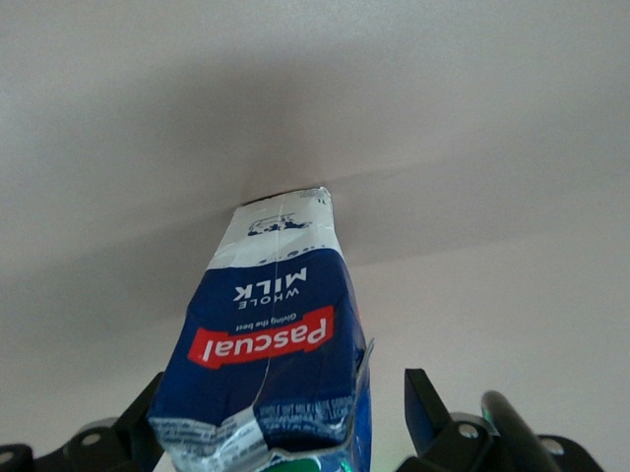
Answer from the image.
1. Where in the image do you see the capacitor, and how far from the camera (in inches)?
I can't answer that: there isn't a capacitor in the photo.
